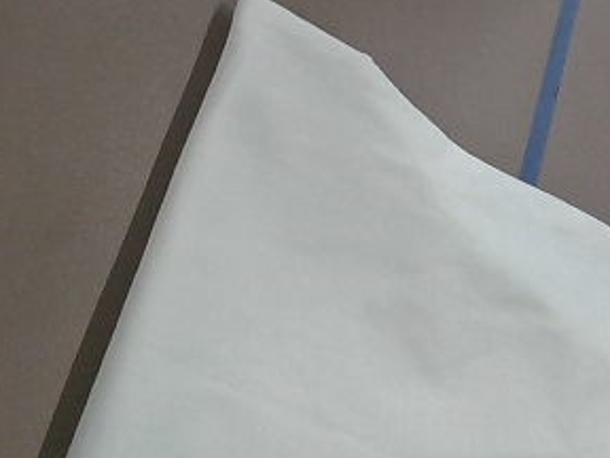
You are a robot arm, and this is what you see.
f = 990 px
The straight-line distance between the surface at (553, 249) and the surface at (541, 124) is 53 mm.
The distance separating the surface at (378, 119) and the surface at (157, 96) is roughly 90 mm.
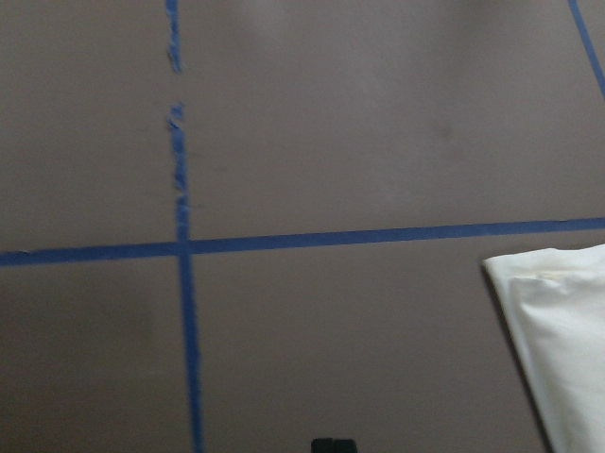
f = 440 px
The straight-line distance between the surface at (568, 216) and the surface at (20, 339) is 429 mm.
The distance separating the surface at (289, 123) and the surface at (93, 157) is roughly 158 mm.
